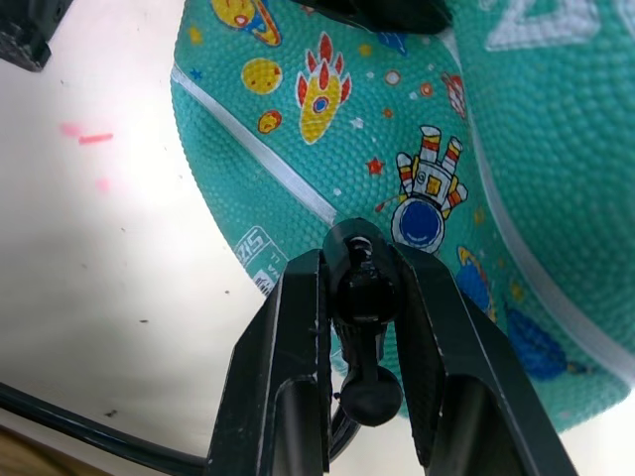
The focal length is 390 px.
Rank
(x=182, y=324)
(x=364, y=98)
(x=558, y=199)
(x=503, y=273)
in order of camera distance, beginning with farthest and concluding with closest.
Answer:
1. (x=182, y=324)
2. (x=364, y=98)
3. (x=503, y=273)
4. (x=558, y=199)

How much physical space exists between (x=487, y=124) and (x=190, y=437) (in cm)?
18.3

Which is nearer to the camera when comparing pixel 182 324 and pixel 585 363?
pixel 585 363

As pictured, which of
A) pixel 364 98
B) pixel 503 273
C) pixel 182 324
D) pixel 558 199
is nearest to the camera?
pixel 558 199

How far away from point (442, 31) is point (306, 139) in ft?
0.17

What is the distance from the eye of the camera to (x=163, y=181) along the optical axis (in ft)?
0.64

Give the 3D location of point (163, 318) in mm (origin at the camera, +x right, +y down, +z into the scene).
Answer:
(-75, 41, 189)

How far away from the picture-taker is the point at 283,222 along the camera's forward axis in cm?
12.6

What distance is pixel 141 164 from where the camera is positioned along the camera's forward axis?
19.5 cm

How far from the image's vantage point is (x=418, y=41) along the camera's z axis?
121 mm

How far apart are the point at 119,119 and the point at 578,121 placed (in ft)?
0.65

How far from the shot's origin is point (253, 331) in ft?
0.23

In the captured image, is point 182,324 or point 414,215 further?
point 182,324

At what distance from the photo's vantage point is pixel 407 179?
4.62 inches

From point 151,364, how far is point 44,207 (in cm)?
9.0

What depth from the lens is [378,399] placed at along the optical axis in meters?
0.09

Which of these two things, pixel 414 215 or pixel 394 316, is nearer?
pixel 394 316

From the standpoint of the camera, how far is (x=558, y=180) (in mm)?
76

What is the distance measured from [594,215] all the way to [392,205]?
5.4cm

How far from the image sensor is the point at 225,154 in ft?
0.43

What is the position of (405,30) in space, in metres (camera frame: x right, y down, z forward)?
(0.027, -0.064, 0.120)

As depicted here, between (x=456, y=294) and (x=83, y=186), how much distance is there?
184 mm

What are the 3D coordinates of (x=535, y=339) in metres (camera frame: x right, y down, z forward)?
(0.051, 0.025, 0.090)
